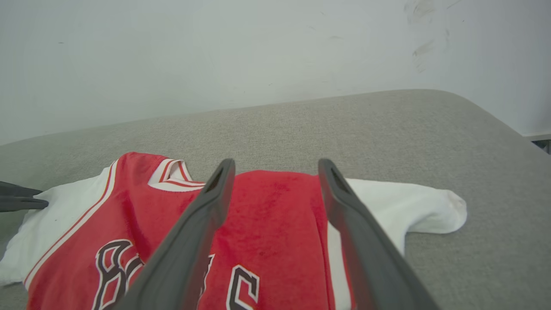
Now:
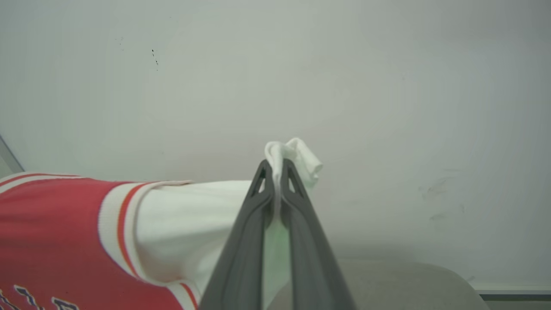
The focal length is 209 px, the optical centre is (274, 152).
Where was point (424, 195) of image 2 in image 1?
[409, 19]
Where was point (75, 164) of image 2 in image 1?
out of view
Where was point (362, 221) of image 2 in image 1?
[339, 66]
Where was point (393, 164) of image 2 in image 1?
out of view
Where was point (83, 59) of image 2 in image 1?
out of view
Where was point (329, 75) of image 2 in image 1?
out of view
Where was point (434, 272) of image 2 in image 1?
[421, 89]
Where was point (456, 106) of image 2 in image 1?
out of view
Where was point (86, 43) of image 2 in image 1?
out of view
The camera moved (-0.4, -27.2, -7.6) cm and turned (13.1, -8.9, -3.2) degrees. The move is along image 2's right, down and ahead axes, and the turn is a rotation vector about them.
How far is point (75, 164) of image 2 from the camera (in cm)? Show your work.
Match in image 1: out of view, so can't triangulate
Estimated depth ≈ 69.6 cm
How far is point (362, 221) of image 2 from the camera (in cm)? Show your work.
Match in image 1: (339, 66)
Lens distortion: small
Corrected for the turn = (339, 66) rotated by (-13.1, 8.9, 3.2) degrees = (375, 119)
Parallax in y = 119 - 221 = -102 px
Pixels from centre = 119 - 152 = -33 px
Depth = (focal length · move down - pixels from centre · move ahead) / parallax = (209 · (-27.2) - (-33) · (-7.6)) / (-102) = (-5684.8 - 250.8) / (-102) = -5935.6 / (-102) = 58.2 cm
